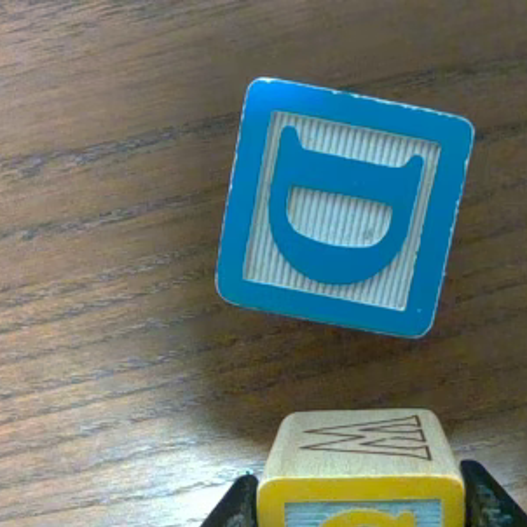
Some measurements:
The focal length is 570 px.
width check, the cube at pixel (348,173) vs 6 cm: is it wider
=> no
